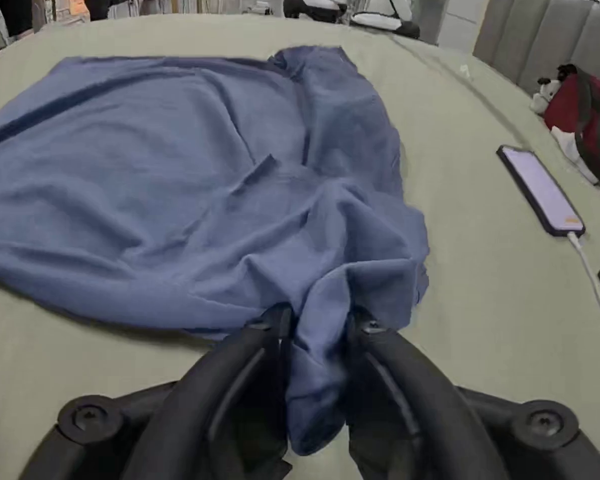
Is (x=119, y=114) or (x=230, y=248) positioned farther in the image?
(x=119, y=114)

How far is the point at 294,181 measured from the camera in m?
0.217

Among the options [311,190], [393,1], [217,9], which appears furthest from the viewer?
[393,1]

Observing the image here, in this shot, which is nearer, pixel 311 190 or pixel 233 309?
pixel 233 309

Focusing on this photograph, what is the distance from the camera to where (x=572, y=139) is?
1.141 ft

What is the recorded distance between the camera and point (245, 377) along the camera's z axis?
75mm

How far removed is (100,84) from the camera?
300 mm

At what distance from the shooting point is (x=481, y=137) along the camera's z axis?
343mm

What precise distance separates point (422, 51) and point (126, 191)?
0.849 meters

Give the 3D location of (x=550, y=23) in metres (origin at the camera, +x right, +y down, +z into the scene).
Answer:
(0.697, -0.559, 0.413)

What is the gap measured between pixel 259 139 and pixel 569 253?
1.149 feet

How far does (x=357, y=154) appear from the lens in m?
0.246

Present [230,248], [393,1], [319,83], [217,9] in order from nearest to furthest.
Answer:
[230,248] → [319,83] → [217,9] → [393,1]

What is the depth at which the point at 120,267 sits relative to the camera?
15.8 centimetres

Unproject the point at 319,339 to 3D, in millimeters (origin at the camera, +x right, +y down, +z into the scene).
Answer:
(7, 37, 103)

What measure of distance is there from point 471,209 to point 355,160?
0.126 m

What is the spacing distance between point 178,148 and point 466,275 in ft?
0.902

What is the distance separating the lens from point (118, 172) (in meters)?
0.216

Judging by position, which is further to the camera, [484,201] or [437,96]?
[437,96]

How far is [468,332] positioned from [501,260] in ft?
0.279

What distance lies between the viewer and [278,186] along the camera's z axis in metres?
0.213

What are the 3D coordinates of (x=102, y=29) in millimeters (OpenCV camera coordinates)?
(-656, -615, 594)

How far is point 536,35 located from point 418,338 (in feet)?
3.047
